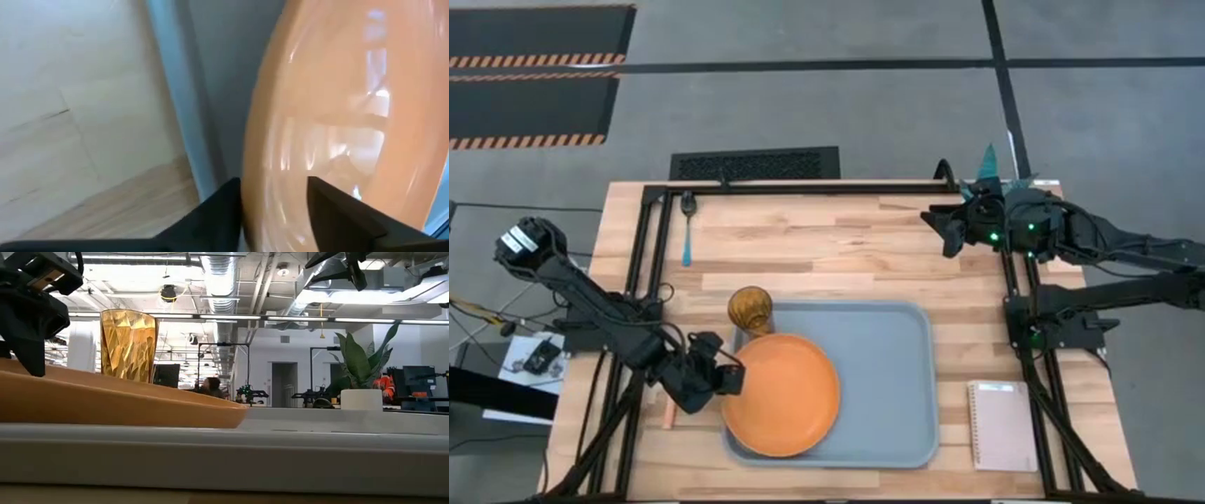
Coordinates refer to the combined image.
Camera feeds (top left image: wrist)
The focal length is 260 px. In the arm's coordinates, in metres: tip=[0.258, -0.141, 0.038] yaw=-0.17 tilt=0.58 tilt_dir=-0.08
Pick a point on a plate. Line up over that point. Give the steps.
Plate: pixel (350, 134)
Going straight down, the gripper lands at: (231, 162)
Gap right in the image ≈ 0.068 m
Gap up in the image ≈ 0.012 m
Image right, in the arm's axes = (cos(yaw), sin(yaw)) = (cos(-0.17), sin(-0.17)) = (0.986, -0.169)
Image up, in the arm's axes = (-sin(yaw), cos(yaw)) = (0.169, 0.986)
Move = gap right × image right + gap up × image up = 0.068 × (0.986, -0.169) + 0.012 × (0.169, 0.986) = (0.069, 0.000) m
Target = tip + move = (0.258, -0.141) + (0.069, 0.000) = (0.327, -0.141) m
Length of the move = √(0.069² + 0.000²) = 0.069 m
Lined up before the move (within 0.02 m)? 0.069 ≥ 0.02, so no
